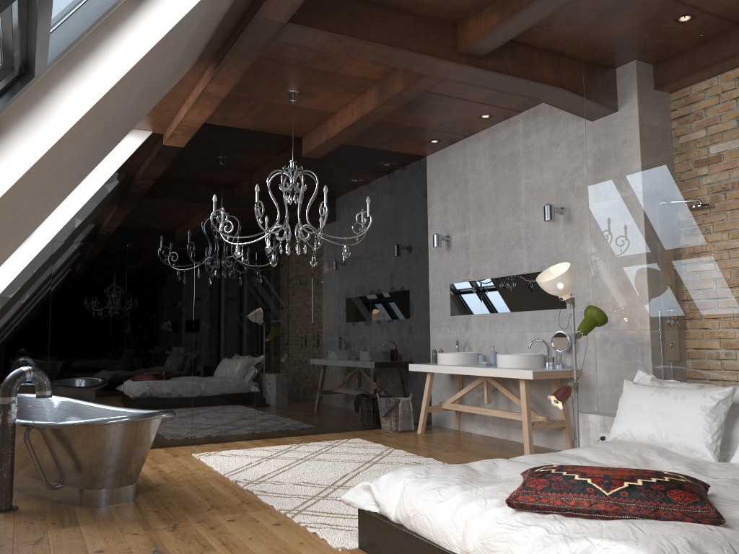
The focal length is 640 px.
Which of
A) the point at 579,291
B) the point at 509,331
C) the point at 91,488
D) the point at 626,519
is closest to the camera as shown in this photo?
the point at 626,519

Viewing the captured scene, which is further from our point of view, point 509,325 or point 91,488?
point 509,325

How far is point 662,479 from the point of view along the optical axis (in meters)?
2.37

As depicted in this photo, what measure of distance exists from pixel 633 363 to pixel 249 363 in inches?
154

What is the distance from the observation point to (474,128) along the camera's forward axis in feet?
23.3

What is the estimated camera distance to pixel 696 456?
3427 millimetres

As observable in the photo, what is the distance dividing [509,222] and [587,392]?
1950 millimetres

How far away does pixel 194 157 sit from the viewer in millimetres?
6731

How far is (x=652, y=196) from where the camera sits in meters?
4.45

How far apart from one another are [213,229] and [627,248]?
13.5ft

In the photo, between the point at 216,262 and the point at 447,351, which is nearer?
the point at 216,262

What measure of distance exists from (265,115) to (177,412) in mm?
3148

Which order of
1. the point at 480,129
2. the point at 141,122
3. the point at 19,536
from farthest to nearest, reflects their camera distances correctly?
1. the point at 480,129
2. the point at 141,122
3. the point at 19,536

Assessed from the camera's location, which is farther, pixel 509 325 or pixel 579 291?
pixel 509 325

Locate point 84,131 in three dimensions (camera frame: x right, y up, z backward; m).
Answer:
(-1.34, 0.68, -3.00)

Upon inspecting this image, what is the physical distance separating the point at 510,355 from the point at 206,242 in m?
3.30

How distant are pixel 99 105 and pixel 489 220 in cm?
487

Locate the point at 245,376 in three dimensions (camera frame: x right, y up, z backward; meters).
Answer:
(-1.32, -1.05, -6.78)

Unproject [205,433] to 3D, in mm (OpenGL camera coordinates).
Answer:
(-1674, -1601, -6527)

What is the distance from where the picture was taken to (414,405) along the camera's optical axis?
7.74 meters

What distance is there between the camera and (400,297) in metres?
7.78

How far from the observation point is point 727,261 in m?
3.96

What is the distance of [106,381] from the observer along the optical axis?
20.1 ft
